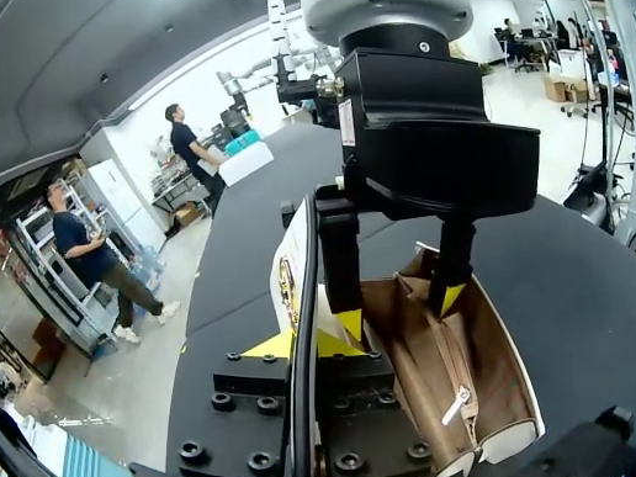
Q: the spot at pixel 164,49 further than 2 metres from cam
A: yes
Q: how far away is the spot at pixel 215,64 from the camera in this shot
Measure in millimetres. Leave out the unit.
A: 4099
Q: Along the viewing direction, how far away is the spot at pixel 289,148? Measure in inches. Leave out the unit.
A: 58.5
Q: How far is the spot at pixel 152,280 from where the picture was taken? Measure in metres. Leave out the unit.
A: 2.913
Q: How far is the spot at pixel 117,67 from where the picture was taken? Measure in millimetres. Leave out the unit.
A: 2914
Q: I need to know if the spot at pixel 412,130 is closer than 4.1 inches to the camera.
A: yes
